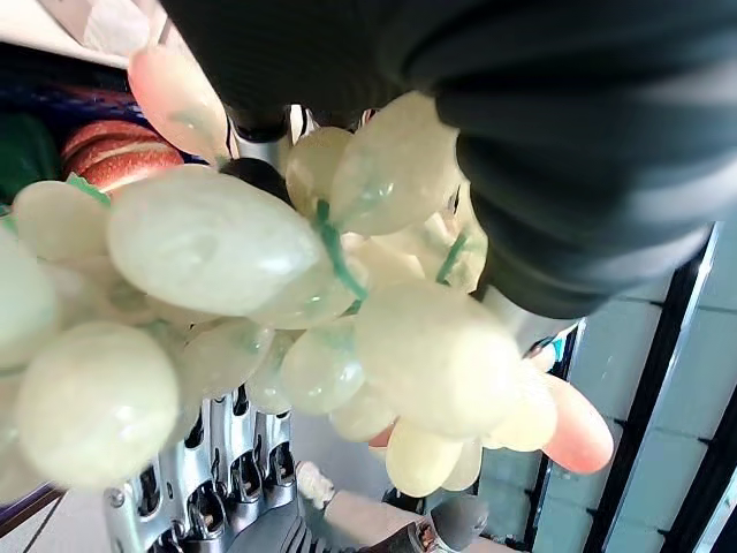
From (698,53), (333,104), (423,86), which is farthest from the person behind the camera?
(333,104)

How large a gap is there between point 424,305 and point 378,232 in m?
0.024

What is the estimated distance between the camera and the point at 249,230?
79mm

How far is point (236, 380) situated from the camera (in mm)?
106

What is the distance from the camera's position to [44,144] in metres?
0.344

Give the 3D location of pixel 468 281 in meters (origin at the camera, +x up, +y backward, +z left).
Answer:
(0.005, -0.107, -0.027)

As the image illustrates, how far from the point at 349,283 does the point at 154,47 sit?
11.5 cm

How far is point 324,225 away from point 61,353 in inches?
2.52

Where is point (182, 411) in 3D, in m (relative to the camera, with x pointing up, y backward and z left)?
(-0.029, -0.092, 0.049)

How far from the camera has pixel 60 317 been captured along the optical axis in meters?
0.079

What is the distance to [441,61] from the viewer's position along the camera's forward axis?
0.177 ft

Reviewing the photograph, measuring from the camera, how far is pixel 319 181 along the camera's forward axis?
107 mm

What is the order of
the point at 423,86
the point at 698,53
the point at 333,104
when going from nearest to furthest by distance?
the point at 698,53, the point at 423,86, the point at 333,104

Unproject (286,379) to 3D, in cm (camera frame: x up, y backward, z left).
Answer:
(-2.5, -11.0, 2.7)

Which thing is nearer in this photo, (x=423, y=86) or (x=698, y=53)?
(x=698, y=53)

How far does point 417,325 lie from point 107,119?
1.518 ft

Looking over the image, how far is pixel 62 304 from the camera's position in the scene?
7.9 cm

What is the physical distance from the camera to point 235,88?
0.082 meters

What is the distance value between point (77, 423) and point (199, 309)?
1.23 inches

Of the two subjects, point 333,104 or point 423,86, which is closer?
point 423,86

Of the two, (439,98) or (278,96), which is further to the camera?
(278,96)

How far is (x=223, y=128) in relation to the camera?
0.133m

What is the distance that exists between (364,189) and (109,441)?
0.076 meters
